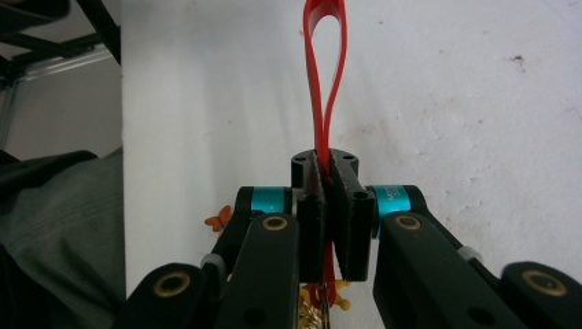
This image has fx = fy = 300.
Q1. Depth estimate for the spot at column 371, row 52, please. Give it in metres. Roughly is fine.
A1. 0.20m

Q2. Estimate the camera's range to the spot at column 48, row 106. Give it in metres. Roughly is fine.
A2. 1.22m

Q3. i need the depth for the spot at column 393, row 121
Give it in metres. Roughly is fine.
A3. 0.18m

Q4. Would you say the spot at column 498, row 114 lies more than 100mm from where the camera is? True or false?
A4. true

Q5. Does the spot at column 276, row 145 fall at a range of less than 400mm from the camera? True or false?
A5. true

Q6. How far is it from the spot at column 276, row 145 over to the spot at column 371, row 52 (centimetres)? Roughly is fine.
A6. 9cm

